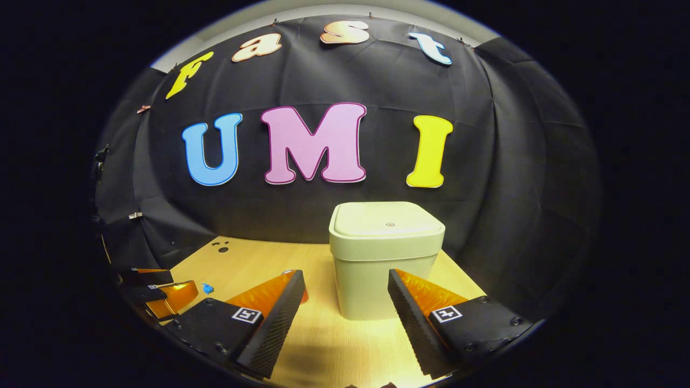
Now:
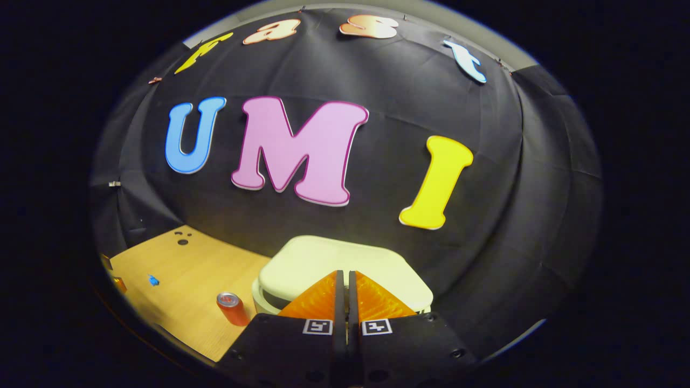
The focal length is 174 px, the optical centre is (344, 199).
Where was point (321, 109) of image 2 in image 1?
[329, 111]
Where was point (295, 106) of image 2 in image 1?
[306, 111]
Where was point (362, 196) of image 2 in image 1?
[374, 171]
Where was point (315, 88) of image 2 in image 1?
[319, 94]
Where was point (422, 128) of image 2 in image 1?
[408, 111]
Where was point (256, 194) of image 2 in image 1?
[289, 187]
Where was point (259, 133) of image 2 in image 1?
[282, 137]
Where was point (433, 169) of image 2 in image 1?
[423, 140]
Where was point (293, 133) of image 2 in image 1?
[312, 133]
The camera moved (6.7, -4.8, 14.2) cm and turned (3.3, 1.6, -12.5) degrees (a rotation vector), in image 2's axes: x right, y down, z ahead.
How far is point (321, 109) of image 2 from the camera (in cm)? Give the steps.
Same point in image 1: (329, 111)
Lens distortion: too large to triangulate
Depth by eye ~ 41.6 cm
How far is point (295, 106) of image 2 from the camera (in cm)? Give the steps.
Same point in image 1: (306, 111)
Lens distortion: too large to triangulate
Depth by eye ~ 41.4 cm
